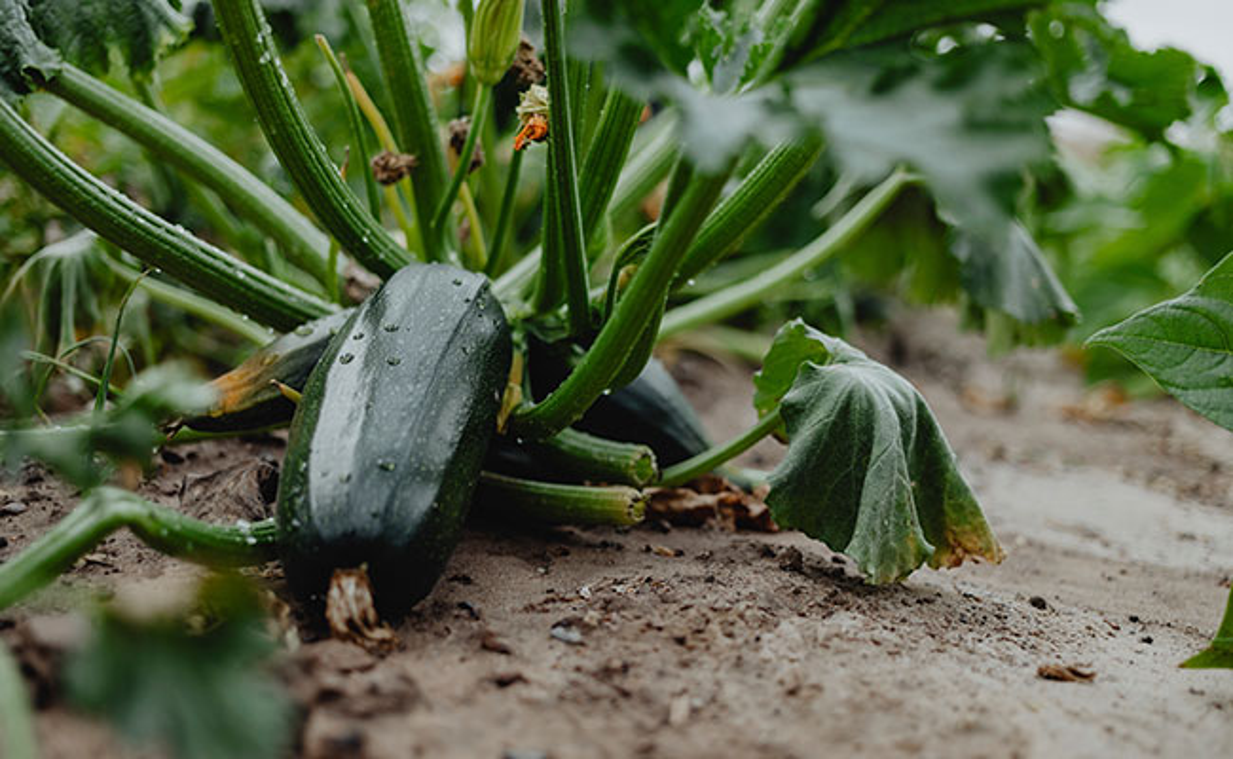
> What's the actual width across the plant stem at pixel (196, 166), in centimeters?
Around 1.7cm, I'd say.
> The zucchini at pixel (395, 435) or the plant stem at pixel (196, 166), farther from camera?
I think the plant stem.
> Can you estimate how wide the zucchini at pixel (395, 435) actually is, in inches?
My estimate is 2.8in.
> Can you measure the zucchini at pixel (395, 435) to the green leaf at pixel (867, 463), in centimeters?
roughly 19.2cm
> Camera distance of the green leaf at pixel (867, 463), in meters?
Its depth is about 0.623m.
